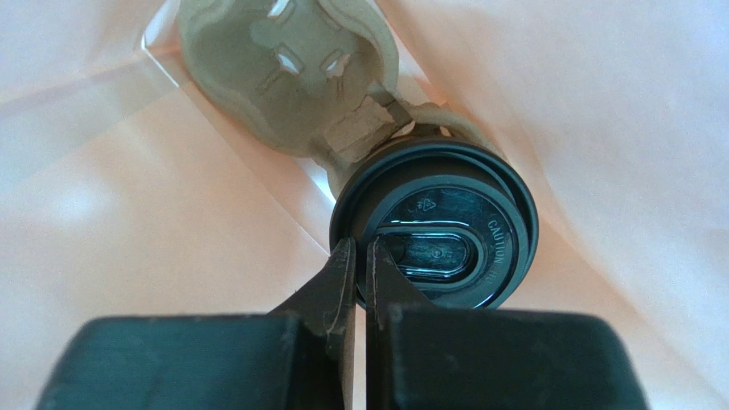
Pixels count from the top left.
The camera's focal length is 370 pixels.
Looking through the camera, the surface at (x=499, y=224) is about 144 millimetres away.
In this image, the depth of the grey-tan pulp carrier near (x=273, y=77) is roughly 230 millimetres.
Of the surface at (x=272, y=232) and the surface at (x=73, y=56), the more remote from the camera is the surface at (x=272, y=232).
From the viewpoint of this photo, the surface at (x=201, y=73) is 222 millimetres away.
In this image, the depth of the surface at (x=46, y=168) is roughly 213 millimetres.
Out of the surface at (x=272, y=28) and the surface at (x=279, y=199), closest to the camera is the surface at (x=272, y=28).
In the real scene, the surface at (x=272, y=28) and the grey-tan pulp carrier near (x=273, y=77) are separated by 28 millimetres, point to point.
